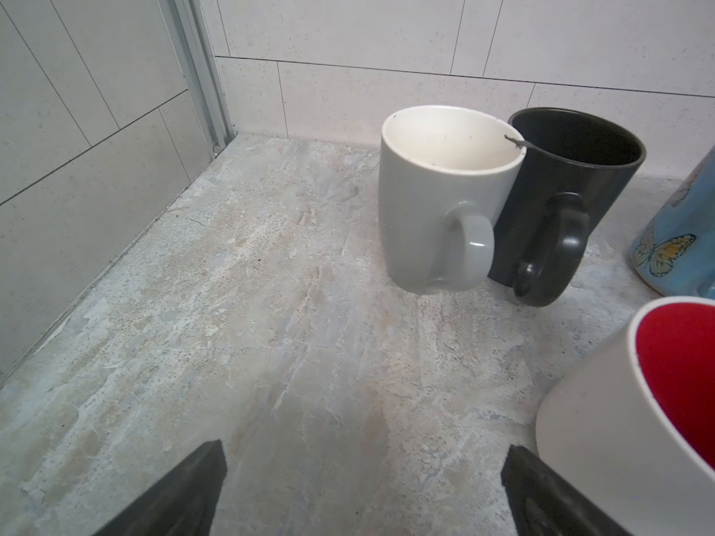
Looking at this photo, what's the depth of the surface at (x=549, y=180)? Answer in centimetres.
approx. 17.6 cm
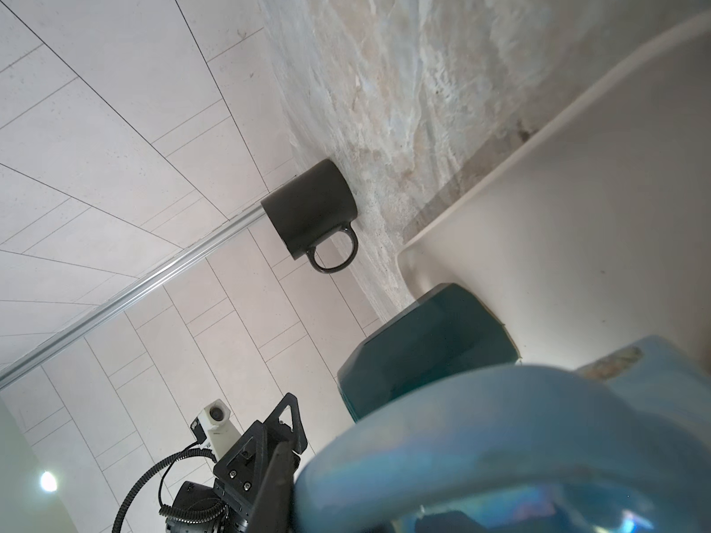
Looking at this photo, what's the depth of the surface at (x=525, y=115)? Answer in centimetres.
approx. 11.9 cm
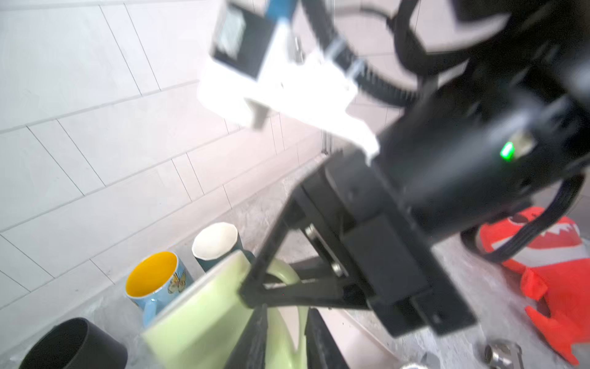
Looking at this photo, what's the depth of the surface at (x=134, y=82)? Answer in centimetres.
approx. 40.2 cm
